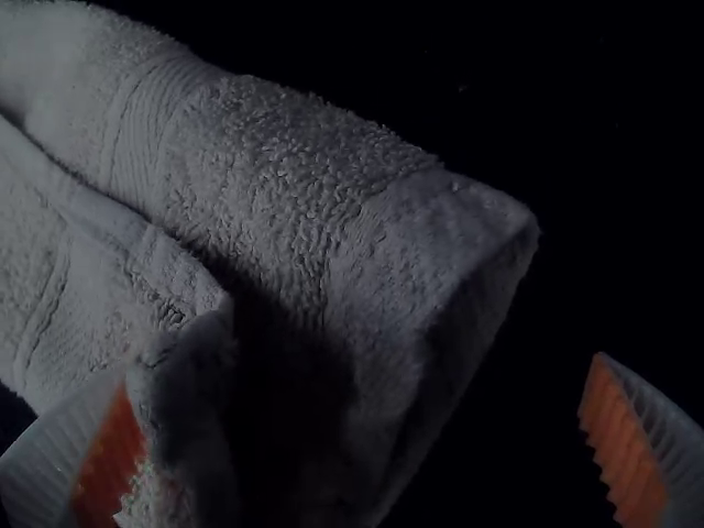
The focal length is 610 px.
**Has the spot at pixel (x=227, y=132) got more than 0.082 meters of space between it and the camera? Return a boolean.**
True

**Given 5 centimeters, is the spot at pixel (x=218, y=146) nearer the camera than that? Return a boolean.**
False

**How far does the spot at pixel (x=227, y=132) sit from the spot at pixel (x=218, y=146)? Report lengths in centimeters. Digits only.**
0.3

